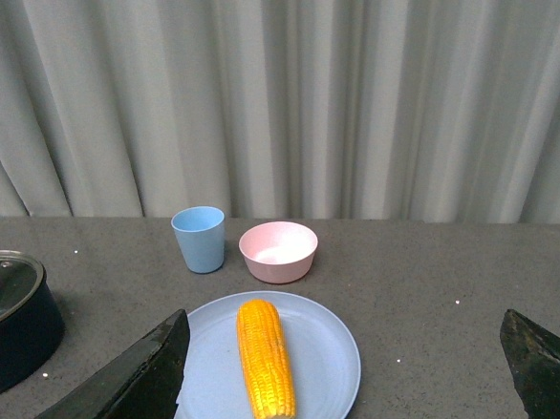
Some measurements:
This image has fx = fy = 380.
Q1. If I wanted my jaws lined up with the corn, how far would I slide sideways? (in cm)
A1. Left by 4.9 centimetres.

Q2. Where along the depth axis is the corn, counting from the camera? (in cm)
A2. 37.7 centimetres.

Q3. Gripper vs the corn in the camera picture: move up or move down to point straight at it?
A3. Down.

